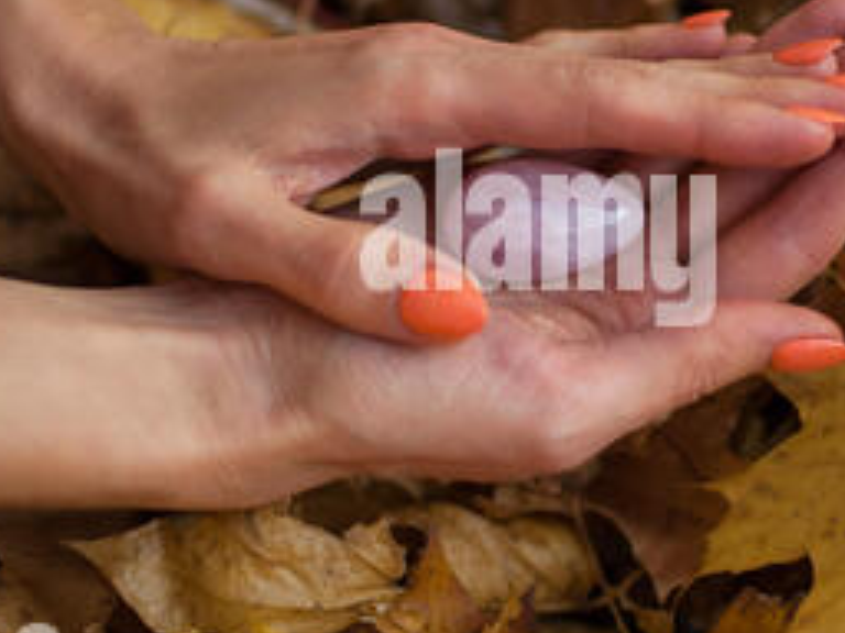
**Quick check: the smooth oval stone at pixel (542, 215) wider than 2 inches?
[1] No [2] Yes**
[1]

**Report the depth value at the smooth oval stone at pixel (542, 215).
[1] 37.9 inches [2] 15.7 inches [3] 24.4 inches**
[2]

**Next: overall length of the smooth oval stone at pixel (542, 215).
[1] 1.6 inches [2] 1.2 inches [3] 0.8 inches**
[1]

